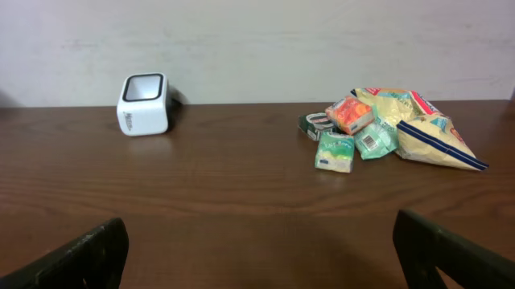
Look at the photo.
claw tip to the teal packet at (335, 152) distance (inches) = 12.3
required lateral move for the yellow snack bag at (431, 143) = right
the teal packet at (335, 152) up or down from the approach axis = down
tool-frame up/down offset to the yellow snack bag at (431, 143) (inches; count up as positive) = -3.3
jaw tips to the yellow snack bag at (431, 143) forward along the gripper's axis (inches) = 10.7
